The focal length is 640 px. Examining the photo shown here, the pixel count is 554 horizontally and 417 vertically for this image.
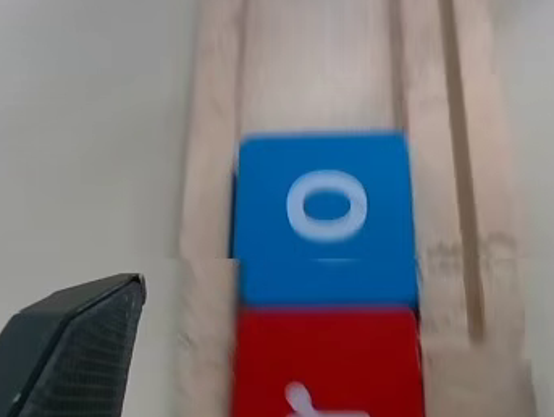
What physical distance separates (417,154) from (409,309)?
39 millimetres

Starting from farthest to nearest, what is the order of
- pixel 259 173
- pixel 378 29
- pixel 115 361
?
pixel 378 29
pixel 259 173
pixel 115 361

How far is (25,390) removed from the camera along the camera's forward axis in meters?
0.063

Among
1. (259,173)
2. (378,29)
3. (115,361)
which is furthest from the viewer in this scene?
(378,29)

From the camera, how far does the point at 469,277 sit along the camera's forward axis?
0.117 metres

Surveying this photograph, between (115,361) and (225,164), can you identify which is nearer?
(115,361)

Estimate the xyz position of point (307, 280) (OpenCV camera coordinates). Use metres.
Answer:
(0.005, 0.013, 0.110)

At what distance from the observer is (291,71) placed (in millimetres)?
150

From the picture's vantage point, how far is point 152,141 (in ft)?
0.498

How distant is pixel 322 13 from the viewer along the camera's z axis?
0.156 meters

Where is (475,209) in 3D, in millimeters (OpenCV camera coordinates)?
(39, 0, 123)

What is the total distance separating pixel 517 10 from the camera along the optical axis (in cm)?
16.1

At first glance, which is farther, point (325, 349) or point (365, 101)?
point (365, 101)

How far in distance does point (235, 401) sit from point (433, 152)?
0.212ft

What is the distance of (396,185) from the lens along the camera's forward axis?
0.382 ft

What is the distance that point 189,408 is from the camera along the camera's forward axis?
0.359 ft

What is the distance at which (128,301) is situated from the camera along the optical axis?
0.305ft

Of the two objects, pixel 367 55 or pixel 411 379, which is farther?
pixel 367 55

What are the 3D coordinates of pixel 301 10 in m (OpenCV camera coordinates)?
(0.006, -0.048, 0.158)

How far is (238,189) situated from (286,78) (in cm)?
3.9

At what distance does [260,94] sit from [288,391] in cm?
7.3

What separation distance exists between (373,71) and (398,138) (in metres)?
0.030

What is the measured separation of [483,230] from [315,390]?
0.154ft
